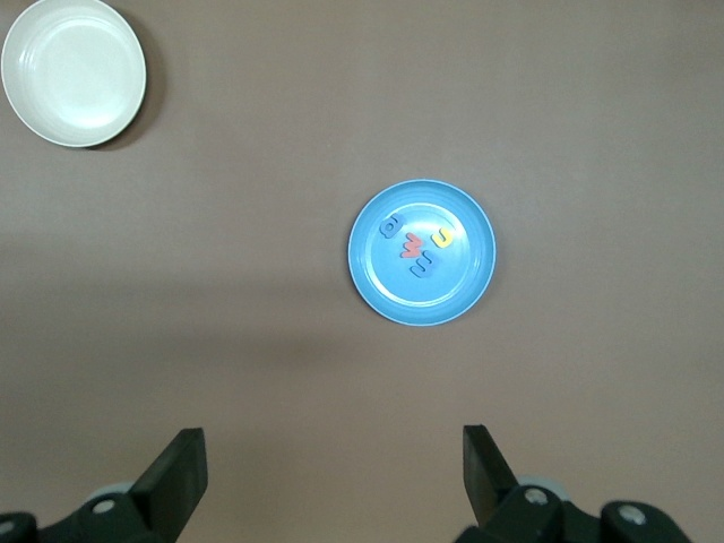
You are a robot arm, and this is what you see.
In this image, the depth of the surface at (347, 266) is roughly 61.7 cm.
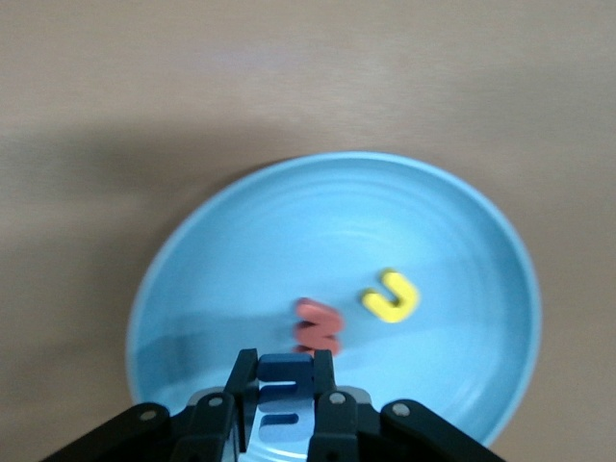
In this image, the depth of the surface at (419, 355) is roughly 20.3 cm.
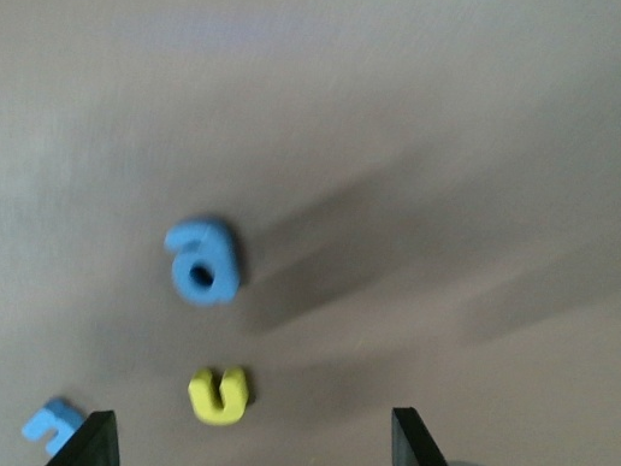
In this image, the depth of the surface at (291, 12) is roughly 15.0 cm.
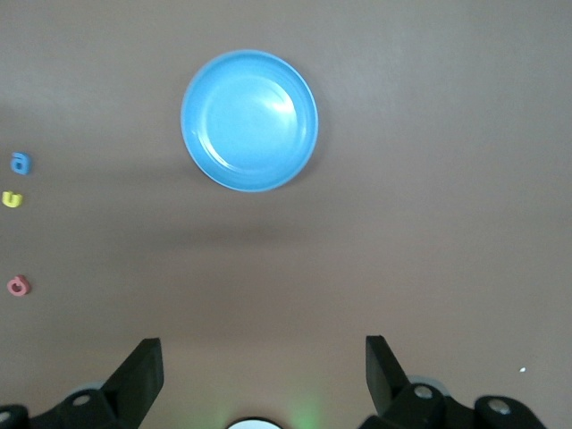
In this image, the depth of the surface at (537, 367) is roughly 60.6 cm.
